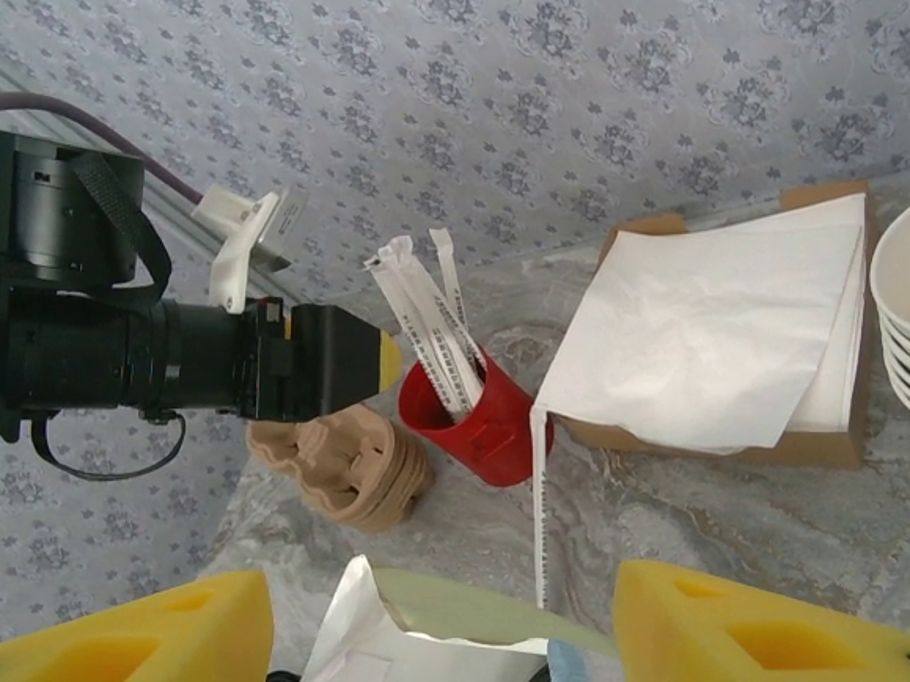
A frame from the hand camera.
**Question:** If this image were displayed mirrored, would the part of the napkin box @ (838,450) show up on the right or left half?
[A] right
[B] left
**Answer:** B

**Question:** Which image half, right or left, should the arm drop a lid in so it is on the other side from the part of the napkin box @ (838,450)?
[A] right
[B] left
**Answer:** B

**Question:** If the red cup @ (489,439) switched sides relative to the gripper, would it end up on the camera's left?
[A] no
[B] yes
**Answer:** B

